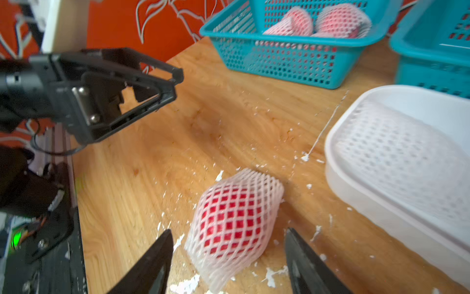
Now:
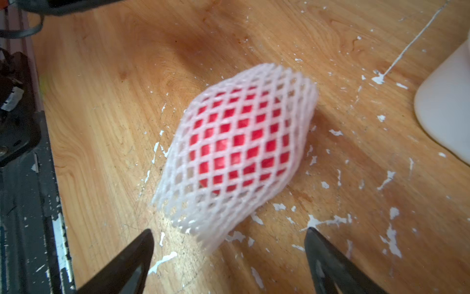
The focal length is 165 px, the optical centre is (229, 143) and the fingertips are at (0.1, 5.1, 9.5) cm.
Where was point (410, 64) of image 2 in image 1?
[324, 145]
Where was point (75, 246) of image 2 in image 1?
out of view
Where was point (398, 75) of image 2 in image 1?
[317, 153]
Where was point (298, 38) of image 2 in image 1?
[252, 133]
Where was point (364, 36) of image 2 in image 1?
[294, 128]
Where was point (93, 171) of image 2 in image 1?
[112, 252]
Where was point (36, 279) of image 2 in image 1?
out of view
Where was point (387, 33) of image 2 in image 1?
[308, 124]
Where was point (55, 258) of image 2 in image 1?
out of view
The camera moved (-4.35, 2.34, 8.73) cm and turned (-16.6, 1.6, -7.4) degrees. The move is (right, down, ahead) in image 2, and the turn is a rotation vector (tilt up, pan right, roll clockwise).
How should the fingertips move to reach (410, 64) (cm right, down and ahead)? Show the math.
In image 1: (324, 145)
Lens distortion: small
Without the rotation = (324, 145) rotated by (16.6, -1.6, 7.4) degrees = (323, 109)
Disparity in x = 323 - 410 = -87 px
Pixels from centre = 323 - 229 = 94 px
Depth = (focal length · move right - pixels from centre · move ahead) / disparity = (165 · (-4.35) - 94 · 8.73) / (-87) = (-717.75 - 820.62) / (-87) = -1538.37 / (-87) = 17.7 cm
Right of the camera ≈ 19.5 cm
Down from the camera ≈ -7.9 cm
From the fingertips = (right, down, depth) - fingertips = (19.5, -7.9, 17.7) - (0.1, 5.1, 9.5) = (19.4, -13.0, 8.2) cm
Would closing now pinch that exact spot? no
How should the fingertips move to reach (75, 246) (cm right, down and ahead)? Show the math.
In image 1: out of view, so can't triangulate
Estimated depth ≈ 15.8 cm
Right of the camera ≈ -14.8 cm
Down from the camera ≈ 9.3 cm
From the fingertips = (right, down, depth) - fingertips = (-14.8, 9.3, 15.8) - (0.1, 5.1, 9.5) = (-14.9, 4.2, 6.3) cm
Would closing now pinch that exact spot? no
